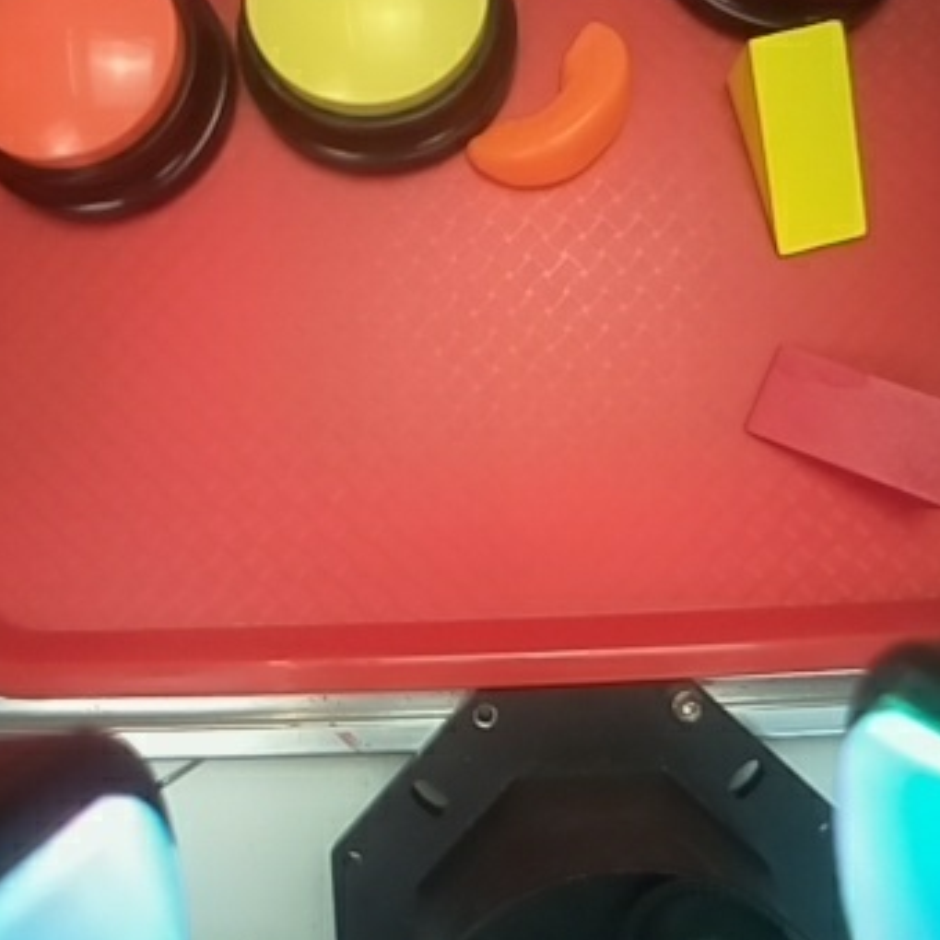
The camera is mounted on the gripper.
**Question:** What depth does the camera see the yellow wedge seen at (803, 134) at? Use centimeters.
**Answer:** Approximately 29.5 cm.

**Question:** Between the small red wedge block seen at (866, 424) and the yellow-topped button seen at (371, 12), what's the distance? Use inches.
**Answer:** I get 8.0 in.

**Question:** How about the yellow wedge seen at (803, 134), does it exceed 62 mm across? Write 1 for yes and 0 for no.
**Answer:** 0

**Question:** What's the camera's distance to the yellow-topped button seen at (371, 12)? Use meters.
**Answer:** Looks like 0.276 m.

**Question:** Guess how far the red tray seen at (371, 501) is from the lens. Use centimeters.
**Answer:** Roughly 30.3 cm from the viewpoint.

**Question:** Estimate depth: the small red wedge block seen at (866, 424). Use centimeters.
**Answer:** 29.3 cm.

